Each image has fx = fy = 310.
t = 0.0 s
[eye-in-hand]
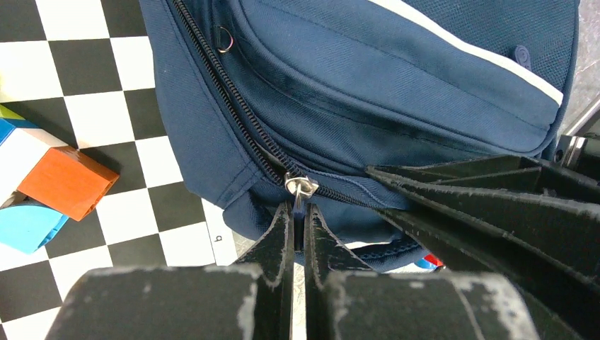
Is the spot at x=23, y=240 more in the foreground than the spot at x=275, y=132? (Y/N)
N
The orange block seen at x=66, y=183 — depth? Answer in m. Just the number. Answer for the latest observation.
0.190
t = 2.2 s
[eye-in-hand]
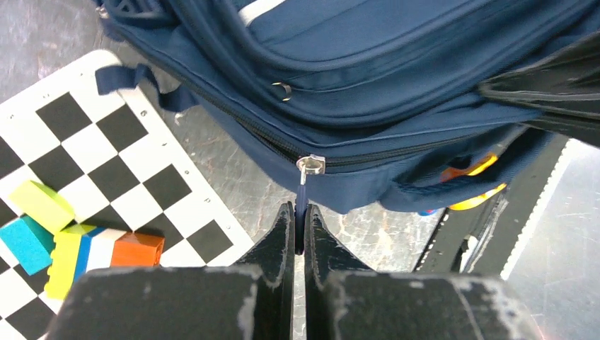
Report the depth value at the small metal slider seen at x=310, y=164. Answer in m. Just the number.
0.143
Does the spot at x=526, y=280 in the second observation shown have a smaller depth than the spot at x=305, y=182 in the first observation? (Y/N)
N
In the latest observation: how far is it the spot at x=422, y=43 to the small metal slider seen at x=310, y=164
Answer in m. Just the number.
0.097
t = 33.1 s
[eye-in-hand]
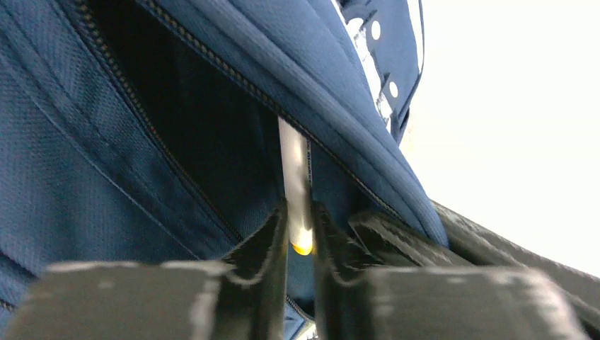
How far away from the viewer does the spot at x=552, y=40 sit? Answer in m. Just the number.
0.422
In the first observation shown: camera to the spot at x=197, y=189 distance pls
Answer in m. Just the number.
0.153
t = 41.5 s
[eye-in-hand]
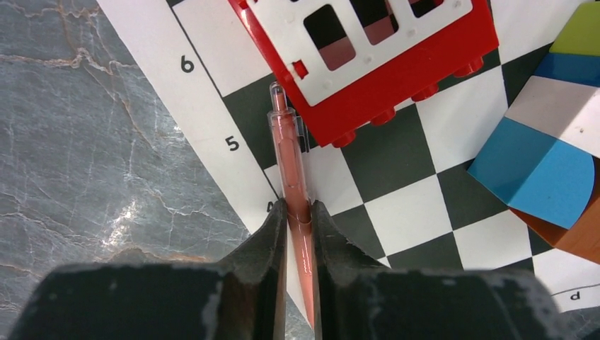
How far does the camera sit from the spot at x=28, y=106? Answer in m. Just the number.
0.128
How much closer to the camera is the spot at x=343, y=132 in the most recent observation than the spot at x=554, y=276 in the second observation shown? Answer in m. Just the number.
0.321
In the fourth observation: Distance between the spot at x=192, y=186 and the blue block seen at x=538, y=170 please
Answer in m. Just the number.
0.143
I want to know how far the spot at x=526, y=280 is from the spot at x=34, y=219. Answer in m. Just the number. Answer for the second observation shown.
0.584
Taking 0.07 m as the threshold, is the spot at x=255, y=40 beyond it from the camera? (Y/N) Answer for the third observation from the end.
Y
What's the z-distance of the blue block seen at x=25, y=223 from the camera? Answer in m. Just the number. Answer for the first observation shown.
0.186
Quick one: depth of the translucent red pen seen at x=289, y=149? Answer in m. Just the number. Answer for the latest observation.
0.130
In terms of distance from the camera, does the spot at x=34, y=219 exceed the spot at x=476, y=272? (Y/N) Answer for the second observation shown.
N
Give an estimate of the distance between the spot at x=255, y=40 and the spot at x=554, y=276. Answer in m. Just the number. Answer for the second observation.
0.508
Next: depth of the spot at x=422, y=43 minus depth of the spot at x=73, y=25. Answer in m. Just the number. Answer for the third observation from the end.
-0.122
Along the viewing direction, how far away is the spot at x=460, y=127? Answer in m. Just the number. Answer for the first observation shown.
0.169
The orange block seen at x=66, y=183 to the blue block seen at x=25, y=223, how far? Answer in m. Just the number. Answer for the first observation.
0.033
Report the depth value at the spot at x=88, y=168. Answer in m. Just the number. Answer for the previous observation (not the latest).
0.076
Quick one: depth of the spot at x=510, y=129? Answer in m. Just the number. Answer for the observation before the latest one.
0.487
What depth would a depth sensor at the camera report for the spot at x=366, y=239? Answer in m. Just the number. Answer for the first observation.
0.186
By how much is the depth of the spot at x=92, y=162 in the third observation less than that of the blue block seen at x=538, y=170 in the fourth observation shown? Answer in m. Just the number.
0.034
